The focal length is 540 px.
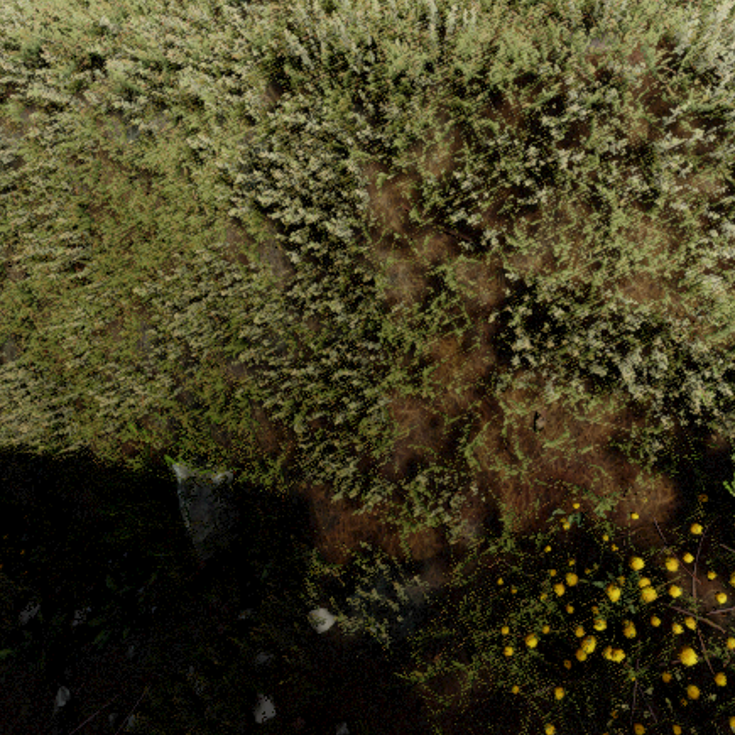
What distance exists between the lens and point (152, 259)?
299 centimetres

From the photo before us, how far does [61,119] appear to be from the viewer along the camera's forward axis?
2.94 meters

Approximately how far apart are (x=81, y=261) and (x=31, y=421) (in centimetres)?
123

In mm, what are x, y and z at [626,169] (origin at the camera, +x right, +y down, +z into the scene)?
(1101, -841, 2147)

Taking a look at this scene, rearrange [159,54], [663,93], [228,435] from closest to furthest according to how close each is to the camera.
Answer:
[663,93], [159,54], [228,435]

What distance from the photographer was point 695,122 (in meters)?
2.08

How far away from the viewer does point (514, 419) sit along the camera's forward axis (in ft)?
8.06

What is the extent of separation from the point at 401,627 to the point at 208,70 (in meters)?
2.73

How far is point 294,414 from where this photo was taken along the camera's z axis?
269cm

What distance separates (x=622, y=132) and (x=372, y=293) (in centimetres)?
133

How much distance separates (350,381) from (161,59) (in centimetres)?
175

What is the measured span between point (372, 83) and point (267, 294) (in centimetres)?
115

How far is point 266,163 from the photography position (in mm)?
2545

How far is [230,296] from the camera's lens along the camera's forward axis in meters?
2.89

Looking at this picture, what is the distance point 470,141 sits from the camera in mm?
2335

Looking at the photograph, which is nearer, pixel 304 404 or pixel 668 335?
pixel 668 335

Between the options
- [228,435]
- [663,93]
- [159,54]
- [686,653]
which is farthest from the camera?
[228,435]

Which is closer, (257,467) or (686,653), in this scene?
(686,653)

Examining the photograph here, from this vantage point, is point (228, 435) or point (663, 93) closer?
point (663, 93)

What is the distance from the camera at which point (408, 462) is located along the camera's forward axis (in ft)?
8.64

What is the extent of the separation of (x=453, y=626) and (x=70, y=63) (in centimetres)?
319

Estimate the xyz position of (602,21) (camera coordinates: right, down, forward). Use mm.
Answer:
(964, -1421, 2018)

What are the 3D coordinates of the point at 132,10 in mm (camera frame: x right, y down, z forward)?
(-1081, -1653, 2430)
